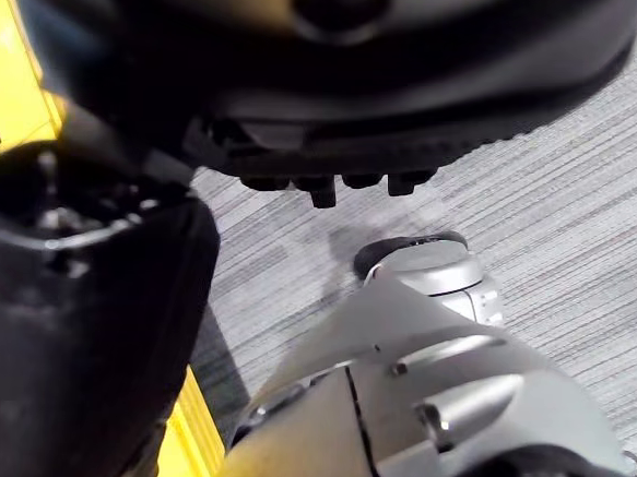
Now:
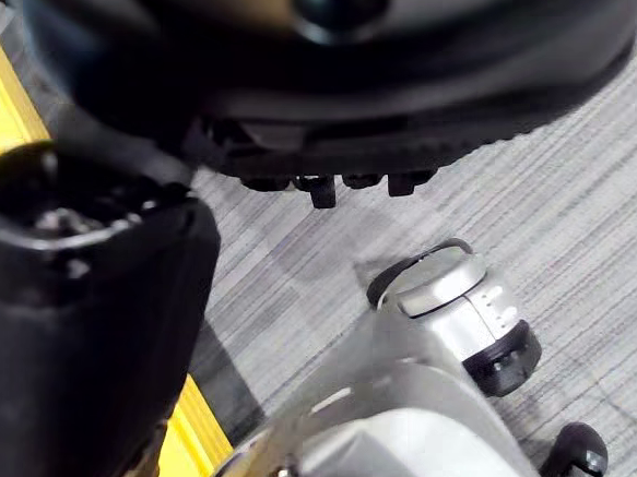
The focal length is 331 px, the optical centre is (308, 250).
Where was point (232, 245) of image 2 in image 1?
[227, 191]
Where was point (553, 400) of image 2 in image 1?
hidden
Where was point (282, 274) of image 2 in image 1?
[274, 232]
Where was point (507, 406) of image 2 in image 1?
hidden
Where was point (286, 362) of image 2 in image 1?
[263, 317]
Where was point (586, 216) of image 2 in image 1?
[582, 237]
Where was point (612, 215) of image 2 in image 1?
[607, 241]
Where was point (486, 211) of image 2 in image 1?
[491, 211]
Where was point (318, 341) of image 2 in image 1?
[298, 303]
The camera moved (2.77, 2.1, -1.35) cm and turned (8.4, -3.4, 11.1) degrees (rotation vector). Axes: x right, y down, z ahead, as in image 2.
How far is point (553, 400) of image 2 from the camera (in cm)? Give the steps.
Same point in image 1: hidden, so can't triangulate
Depth ≈ 53.0 cm
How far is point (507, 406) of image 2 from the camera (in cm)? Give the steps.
Same point in image 1: hidden, so can't triangulate
Depth ≈ 54.7 cm
